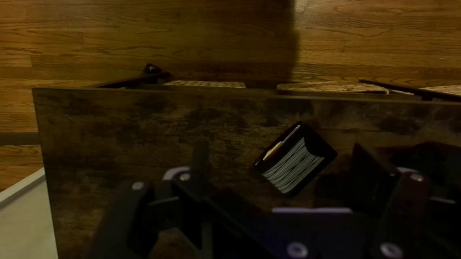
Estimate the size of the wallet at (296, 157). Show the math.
Real size ≈ 11.4 cm
Endpoints: (270, 183), (319, 135)
Size in the image = √((319 - 270)² + (183 - 135)²) = 69 px
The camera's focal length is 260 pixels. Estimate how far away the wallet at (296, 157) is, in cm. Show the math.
Distance = focal length × real size / size in the image = 260 × 11.4 / 69 = 43.0 cm
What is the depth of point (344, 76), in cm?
117.7
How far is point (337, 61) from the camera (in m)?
1.161
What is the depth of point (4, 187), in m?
1.342
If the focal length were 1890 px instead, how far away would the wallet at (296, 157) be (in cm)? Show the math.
Distance = focal length × real size / size in the image = 1890 × 11.4 / 69 = 312.3 cm
